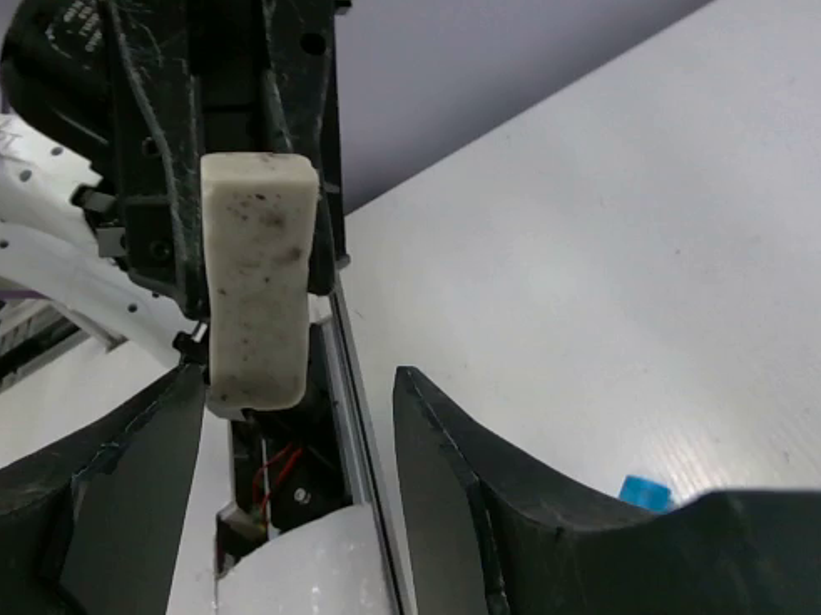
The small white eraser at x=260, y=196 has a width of 1.9 centimeters.
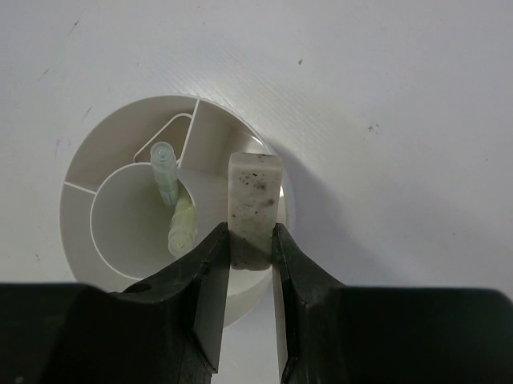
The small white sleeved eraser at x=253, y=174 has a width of 2.0 centimeters.
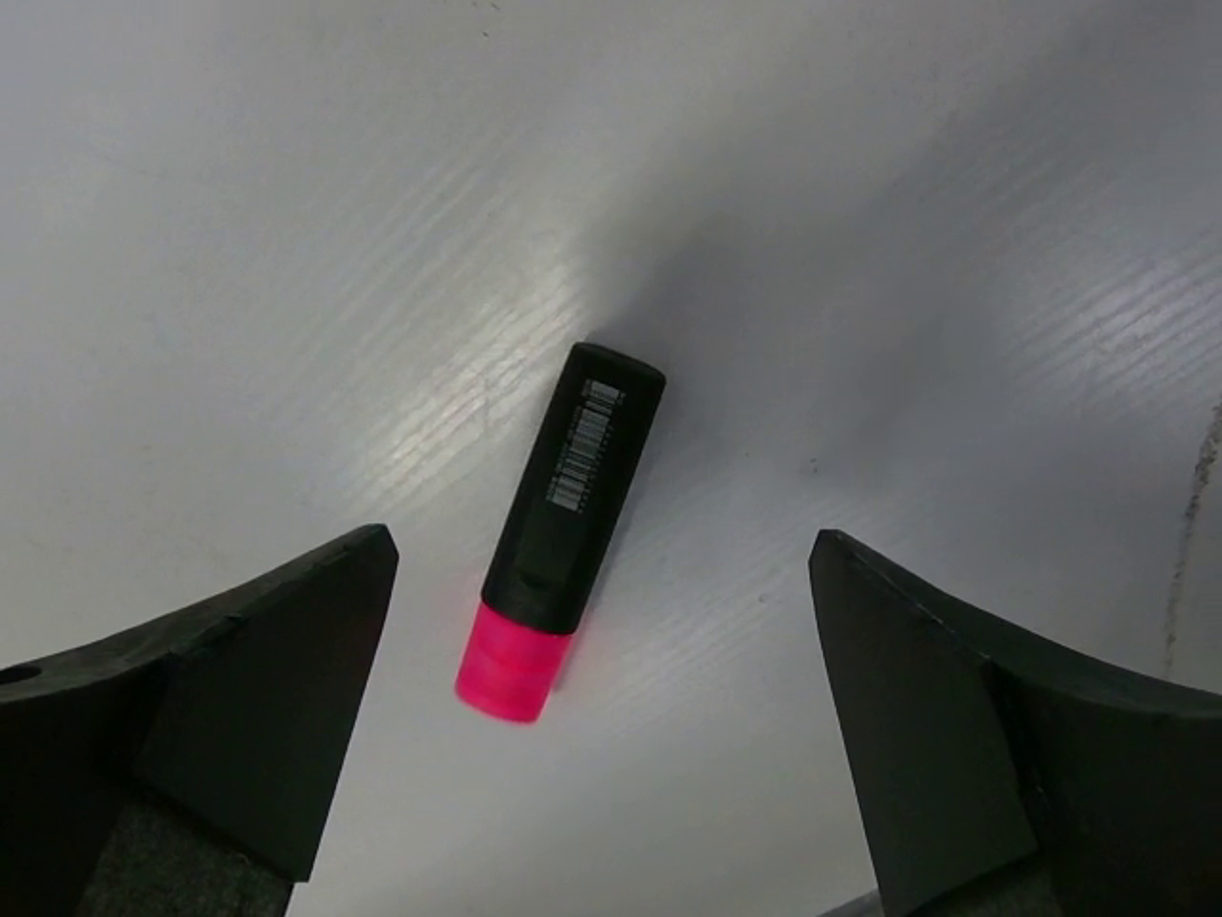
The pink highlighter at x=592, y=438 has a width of 2.5 centimeters.
